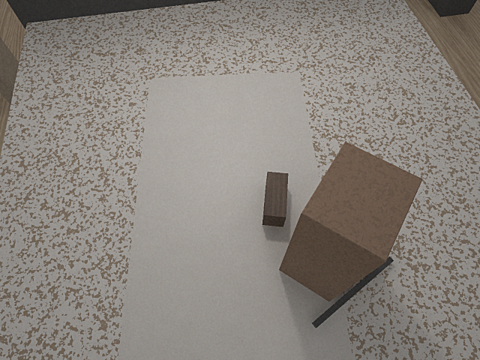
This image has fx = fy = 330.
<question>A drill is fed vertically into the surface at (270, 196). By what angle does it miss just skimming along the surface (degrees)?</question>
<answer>90</answer>
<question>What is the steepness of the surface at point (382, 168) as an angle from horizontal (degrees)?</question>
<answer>0</answer>
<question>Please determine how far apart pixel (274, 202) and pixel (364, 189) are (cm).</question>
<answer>19.5</answer>
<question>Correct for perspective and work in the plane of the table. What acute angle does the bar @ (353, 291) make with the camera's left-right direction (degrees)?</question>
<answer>36</answer>
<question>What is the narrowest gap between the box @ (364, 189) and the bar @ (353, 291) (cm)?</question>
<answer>0.6</answer>
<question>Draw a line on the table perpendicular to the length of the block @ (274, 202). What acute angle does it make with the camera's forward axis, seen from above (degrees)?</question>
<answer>83</answer>
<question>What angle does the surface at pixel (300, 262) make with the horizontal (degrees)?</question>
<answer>90</answer>
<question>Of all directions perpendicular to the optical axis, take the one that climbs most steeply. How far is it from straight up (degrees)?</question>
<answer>61</answer>
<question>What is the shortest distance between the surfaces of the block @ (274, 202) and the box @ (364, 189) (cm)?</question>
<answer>2.7</answer>
